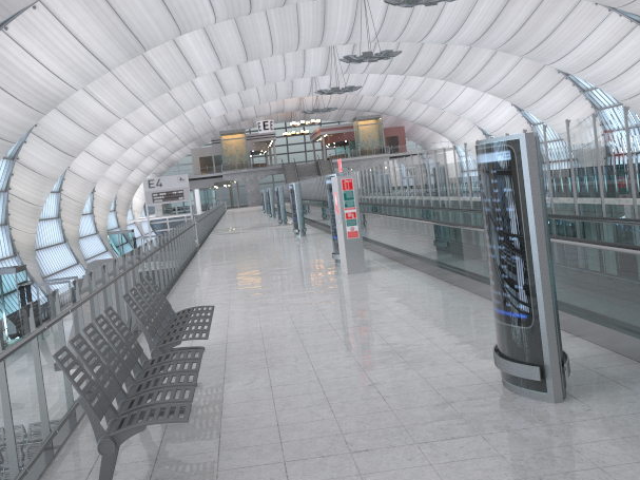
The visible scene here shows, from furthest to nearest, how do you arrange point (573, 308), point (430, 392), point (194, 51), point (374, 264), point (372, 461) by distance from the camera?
point (194, 51) > point (374, 264) > point (573, 308) > point (430, 392) > point (372, 461)

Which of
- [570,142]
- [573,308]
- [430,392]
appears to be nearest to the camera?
[430,392]

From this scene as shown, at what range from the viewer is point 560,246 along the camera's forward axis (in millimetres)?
9307

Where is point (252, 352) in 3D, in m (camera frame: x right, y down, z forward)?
(-0.71, 1.19, 9.97)

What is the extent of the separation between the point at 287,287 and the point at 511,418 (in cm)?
1007

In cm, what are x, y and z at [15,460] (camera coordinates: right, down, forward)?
(-189, 136, 588)

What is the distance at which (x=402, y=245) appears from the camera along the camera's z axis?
730 inches

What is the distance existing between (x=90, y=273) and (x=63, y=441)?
2921 millimetres

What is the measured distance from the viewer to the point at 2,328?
605 cm

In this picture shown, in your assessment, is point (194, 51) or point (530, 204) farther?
point (194, 51)

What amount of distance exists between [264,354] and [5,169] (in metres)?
55.0

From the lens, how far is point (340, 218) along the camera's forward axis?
56.6ft

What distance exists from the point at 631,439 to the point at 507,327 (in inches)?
59.8

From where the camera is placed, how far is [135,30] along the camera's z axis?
4523 cm

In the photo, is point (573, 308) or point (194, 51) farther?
point (194, 51)

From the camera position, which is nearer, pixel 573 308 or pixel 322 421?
pixel 322 421

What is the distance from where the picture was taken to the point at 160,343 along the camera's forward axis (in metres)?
8.49

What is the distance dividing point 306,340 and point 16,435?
15.2ft

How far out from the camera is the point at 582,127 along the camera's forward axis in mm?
12360

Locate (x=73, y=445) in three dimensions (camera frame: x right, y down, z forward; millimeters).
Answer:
(-1793, 1491, 6882)

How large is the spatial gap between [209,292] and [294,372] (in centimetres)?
833

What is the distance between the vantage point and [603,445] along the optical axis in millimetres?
5477

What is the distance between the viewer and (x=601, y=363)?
24.9 feet
